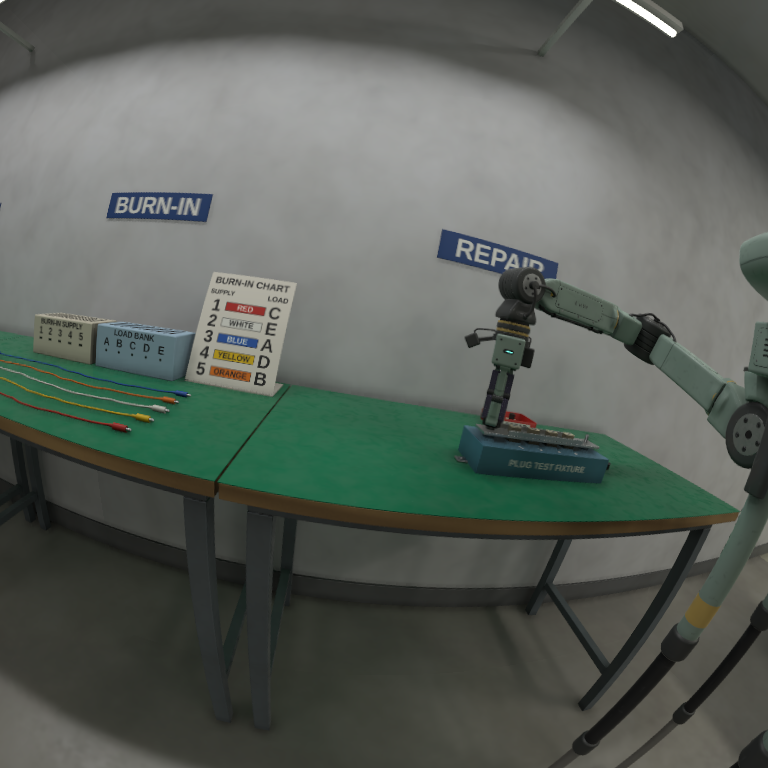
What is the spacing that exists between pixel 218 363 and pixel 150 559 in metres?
0.928

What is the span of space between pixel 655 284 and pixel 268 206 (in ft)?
4.525

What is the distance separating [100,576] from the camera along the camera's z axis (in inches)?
37.23

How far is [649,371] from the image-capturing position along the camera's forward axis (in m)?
1.172

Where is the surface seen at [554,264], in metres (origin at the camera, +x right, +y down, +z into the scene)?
(0.546, -0.383, 1.061)

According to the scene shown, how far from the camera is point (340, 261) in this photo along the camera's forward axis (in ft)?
3.330

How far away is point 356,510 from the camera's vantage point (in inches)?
17.97

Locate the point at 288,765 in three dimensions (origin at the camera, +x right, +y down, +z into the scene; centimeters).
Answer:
(-23.3, 92.9, 53.7)

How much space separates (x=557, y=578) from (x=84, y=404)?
5.646ft

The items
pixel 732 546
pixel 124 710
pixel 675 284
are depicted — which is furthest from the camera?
pixel 675 284

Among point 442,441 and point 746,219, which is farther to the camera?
point 746,219

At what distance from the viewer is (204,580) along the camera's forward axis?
516 millimetres

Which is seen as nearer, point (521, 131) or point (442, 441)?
point (442, 441)

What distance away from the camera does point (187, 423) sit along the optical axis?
0.593m

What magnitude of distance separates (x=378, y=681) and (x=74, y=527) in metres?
1.333

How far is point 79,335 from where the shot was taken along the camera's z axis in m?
0.768

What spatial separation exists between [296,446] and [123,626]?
0.968 meters

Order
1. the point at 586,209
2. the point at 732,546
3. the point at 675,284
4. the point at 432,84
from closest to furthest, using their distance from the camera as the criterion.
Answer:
the point at 732,546, the point at 432,84, the point at 586,209, the point at 675,284

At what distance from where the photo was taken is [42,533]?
98.6 cm

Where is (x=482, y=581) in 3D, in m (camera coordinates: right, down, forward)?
(0.386, 0.775, 1.280)

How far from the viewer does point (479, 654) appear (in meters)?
1.031

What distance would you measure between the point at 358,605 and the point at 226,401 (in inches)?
37.31

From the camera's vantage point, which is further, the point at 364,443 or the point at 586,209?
the point at 586,209
